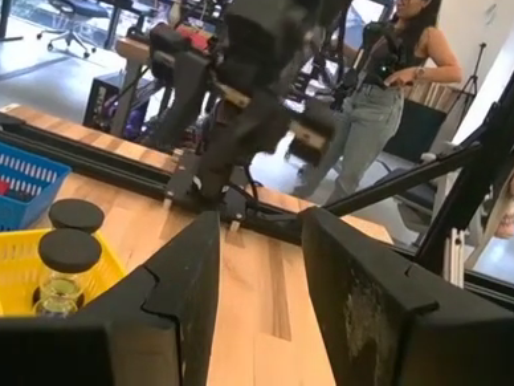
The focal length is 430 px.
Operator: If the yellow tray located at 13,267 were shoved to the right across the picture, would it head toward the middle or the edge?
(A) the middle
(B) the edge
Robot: (A) the middle
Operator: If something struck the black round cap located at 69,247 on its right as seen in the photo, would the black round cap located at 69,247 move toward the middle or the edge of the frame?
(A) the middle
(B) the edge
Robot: (B) the edge
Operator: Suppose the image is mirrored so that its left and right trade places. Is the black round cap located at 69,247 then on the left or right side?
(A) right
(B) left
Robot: (A) right
